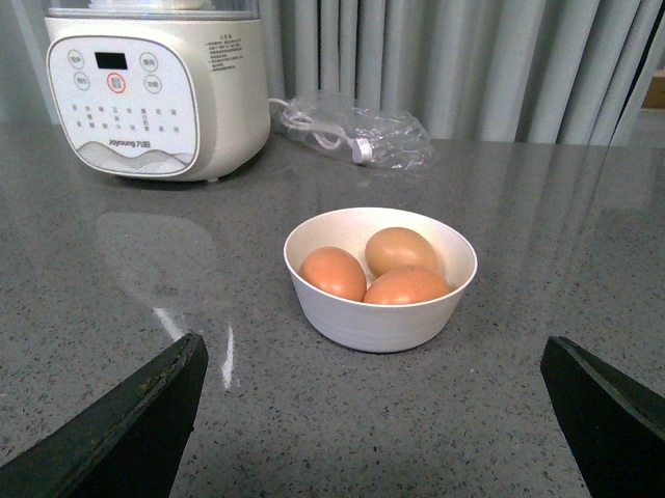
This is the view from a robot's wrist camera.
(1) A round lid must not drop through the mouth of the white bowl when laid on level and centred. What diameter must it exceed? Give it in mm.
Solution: 112
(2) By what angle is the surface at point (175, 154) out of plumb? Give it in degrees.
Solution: 1
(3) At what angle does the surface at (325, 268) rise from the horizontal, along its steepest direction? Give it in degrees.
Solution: 13
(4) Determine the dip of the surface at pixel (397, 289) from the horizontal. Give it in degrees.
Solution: 17
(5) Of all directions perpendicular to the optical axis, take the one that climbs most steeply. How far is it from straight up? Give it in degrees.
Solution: 30
